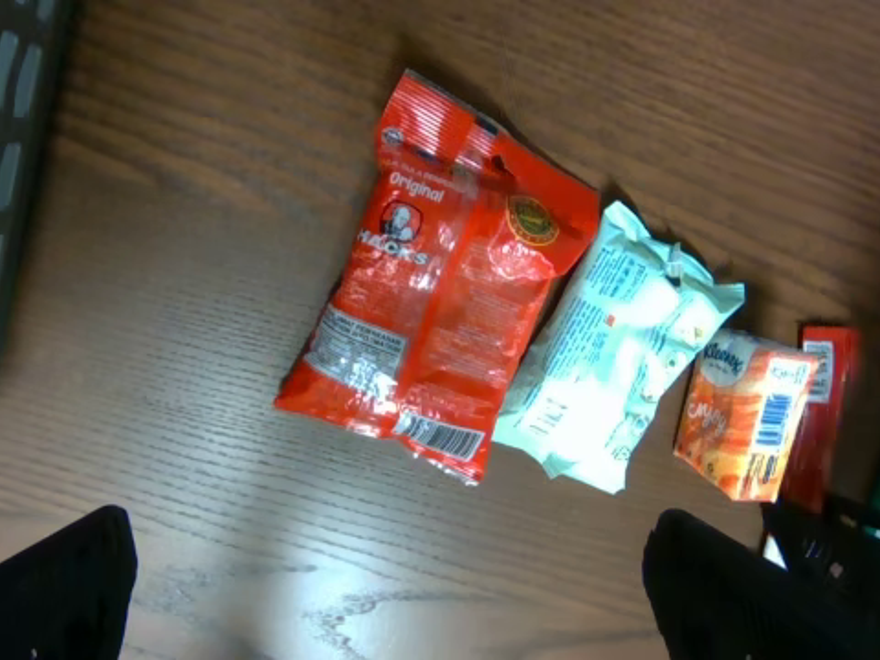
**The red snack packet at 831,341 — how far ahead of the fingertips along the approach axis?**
21.4 centimeters

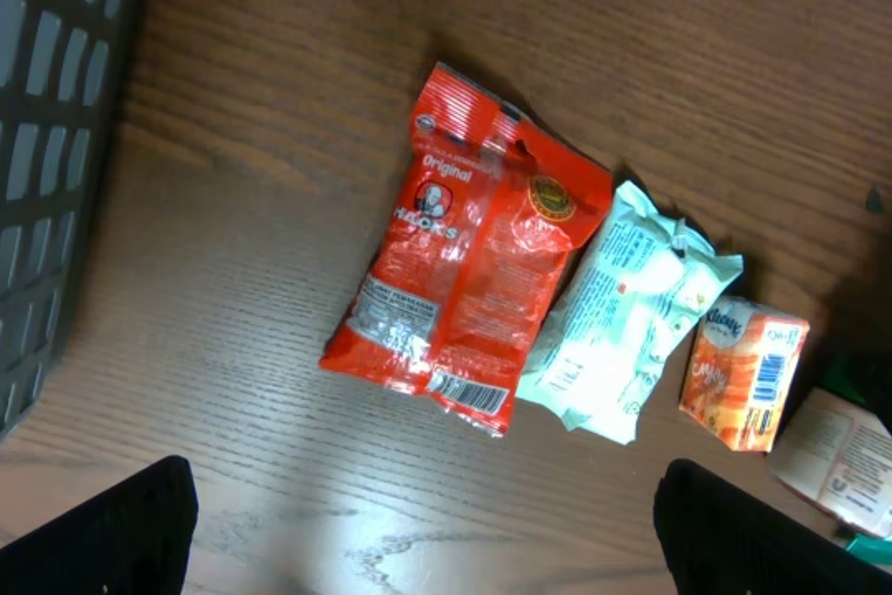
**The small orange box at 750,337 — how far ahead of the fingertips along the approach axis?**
16.5 centimeters

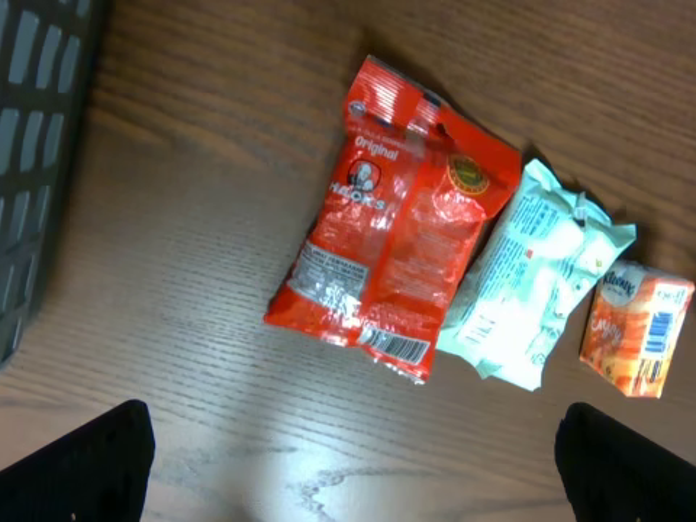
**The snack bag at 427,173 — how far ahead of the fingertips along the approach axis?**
18.2 centimeters

